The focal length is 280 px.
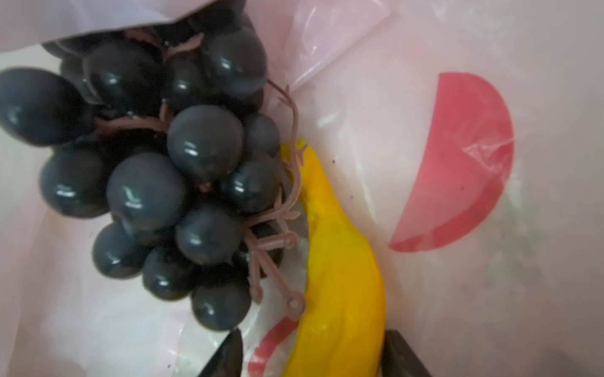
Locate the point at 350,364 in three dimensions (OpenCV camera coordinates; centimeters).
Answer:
(1.3, 4.5, 7.7)

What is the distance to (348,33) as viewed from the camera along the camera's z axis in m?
0.108

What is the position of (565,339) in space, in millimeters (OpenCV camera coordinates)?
(83, 44, 86)

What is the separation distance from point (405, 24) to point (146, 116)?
0.093 m

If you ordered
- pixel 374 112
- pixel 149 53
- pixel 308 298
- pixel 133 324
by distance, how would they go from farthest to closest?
pixel 133 324, pixel 374 112, pixel 308 298, pixel 149 53

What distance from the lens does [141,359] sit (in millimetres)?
129

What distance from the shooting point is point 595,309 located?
8.4 centimetres

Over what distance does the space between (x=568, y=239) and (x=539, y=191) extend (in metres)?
0.016

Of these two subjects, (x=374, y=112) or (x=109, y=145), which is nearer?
(x=109, y=145)

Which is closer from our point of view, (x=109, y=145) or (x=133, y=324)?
(x=109, y=145)

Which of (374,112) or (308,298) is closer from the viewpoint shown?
(308,298)

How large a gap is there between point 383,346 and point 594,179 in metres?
0.083

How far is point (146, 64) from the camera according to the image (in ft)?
0.206

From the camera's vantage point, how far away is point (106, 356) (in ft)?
0.439

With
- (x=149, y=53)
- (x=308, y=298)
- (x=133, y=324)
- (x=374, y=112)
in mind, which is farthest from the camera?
(x=133, y=324)

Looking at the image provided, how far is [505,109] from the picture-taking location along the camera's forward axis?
0.093 metres

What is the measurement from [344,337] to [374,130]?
0.067 meters

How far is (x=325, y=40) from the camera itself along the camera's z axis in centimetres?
11.0

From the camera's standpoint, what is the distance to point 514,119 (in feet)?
0.303

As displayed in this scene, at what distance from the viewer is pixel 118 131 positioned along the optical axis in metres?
0.070

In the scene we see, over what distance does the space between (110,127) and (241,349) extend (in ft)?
0.223

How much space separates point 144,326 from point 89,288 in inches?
1.37

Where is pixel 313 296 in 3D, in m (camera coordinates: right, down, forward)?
(0.003, 0.030, 0.084)
